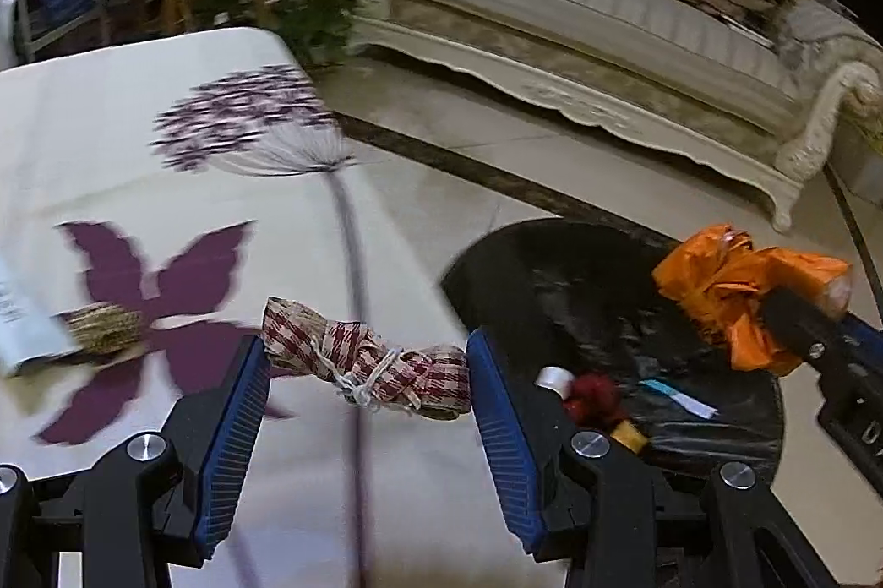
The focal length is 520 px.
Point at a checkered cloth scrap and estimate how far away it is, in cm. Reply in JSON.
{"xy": [371, 373], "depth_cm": 11.6}
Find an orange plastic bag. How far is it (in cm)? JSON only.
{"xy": [714, 274], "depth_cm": 17.9}
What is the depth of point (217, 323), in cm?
19.7
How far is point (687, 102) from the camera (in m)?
1.259
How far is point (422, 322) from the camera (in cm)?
20.6
